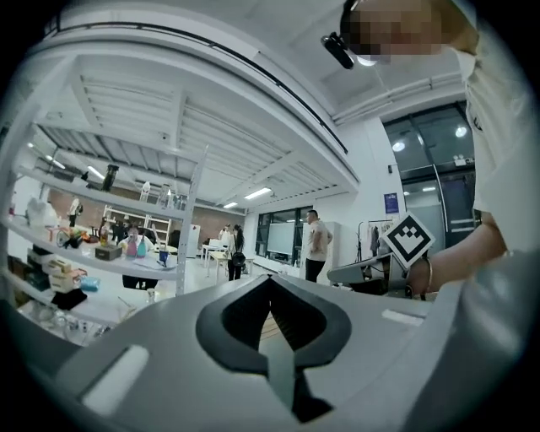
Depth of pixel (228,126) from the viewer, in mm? Relative to the camera, pixel (228,126) sits at a depth of 1682 mm.
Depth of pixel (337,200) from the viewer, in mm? Relative to the camera, pixel (337,200) sits at a depth of 3314 mm.
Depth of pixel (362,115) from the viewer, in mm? Relative to the camera, pixel (362,115) sits at a depth of 2741 mm.
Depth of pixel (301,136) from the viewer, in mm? Relative to the camera, pixel (301,136) sits at a depth of 1493 mm.
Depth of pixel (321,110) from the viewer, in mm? Relative to the camera, pixel (321,110) sits at a depth of 2951 mm.
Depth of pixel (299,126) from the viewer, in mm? Relative to the camera, pixel (299,126) sits at a depth of 1508 mm.
